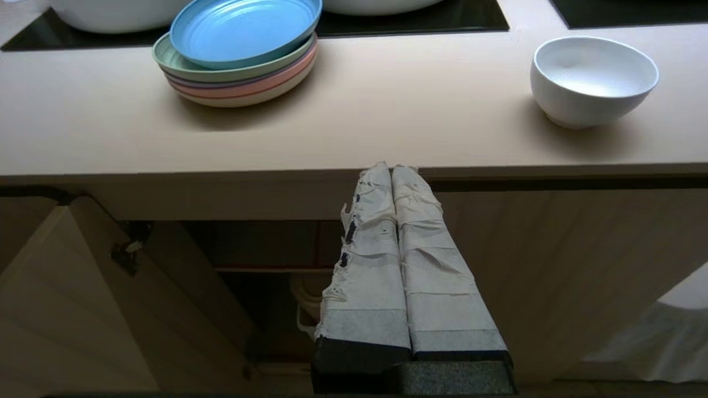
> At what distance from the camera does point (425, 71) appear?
50.0 cm.
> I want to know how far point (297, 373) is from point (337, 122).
89.3 cm.
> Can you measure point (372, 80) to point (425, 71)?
7.3 cm.
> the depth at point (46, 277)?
42.7 cm.
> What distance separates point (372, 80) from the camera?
49.2 cm.
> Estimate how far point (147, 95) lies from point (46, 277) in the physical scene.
25.1 cm.
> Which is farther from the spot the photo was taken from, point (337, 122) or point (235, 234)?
Point (235, 234).
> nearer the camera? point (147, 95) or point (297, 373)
Point (147, 95).
